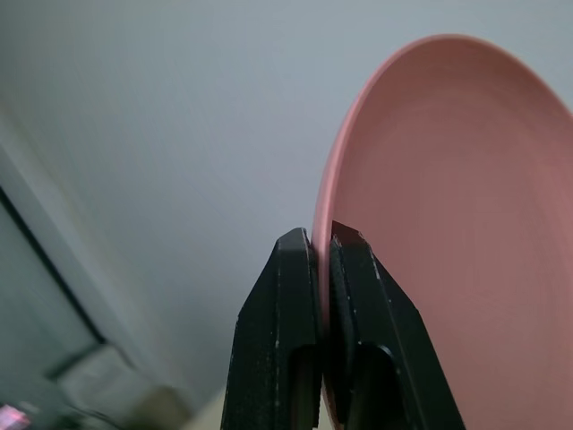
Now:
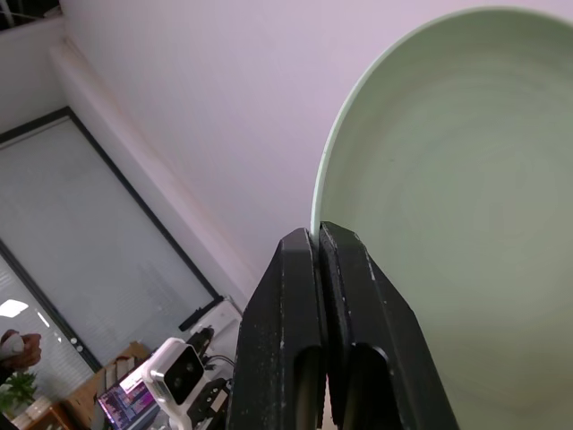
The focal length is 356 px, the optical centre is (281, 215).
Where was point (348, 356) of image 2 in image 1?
on the gripper
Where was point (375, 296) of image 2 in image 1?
on the gripper
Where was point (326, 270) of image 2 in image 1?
on the gripper
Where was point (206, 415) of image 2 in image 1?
out of view
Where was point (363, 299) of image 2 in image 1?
on the gripper
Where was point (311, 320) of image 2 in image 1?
on the gripper
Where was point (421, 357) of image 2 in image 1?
on the gripper
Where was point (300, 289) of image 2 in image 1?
on the gripper
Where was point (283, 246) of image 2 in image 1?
on the gripper
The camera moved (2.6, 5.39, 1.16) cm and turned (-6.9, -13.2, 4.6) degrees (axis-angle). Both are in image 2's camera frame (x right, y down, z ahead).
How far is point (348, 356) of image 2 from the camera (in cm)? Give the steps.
In image 1: it moves with the camera, so can't triangulate
Depth ~ 6.2 cm
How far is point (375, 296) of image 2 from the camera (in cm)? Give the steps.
In image 1: it moves with the camera, so can't triangulate
Depth ~ 6.8 cm
